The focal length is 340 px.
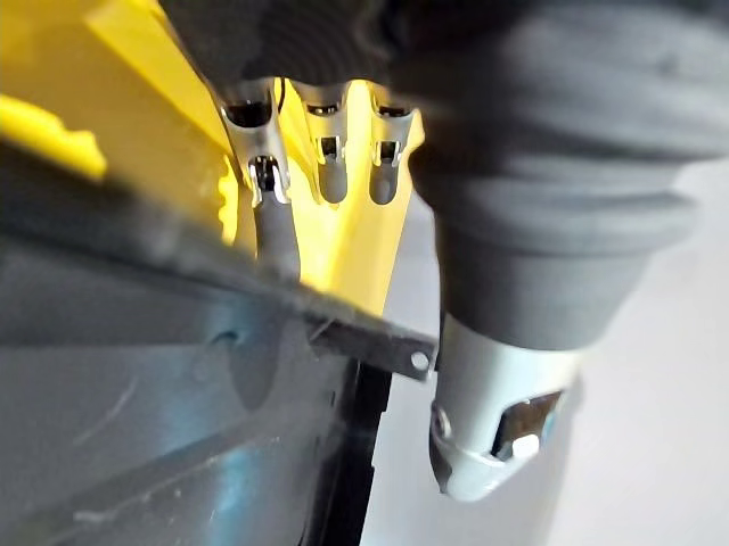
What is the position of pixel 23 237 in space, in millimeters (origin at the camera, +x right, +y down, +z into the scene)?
(-79, -10, 77)

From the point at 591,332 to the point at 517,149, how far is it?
41mm

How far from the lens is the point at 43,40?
99mm

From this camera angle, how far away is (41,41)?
0.323ft

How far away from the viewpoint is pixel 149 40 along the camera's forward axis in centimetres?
12.3

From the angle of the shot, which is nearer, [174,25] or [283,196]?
[174,25]

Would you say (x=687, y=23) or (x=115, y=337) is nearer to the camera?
(x=687, y=23)

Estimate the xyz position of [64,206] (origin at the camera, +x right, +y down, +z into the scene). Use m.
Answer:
(-0.075, -0.019, 0.084)

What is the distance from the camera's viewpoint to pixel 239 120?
11.3cm

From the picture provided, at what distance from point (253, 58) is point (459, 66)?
0.055 meters

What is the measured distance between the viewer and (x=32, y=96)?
0.325 ft

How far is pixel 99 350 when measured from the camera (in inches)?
3.65

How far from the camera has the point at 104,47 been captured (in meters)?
0.113

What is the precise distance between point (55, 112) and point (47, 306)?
0.066 metres

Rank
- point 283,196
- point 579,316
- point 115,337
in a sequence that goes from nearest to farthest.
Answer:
point 579,316 → point 115,337 → point 283,196

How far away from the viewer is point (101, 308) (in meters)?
0.091

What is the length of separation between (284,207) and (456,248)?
101 millimetres

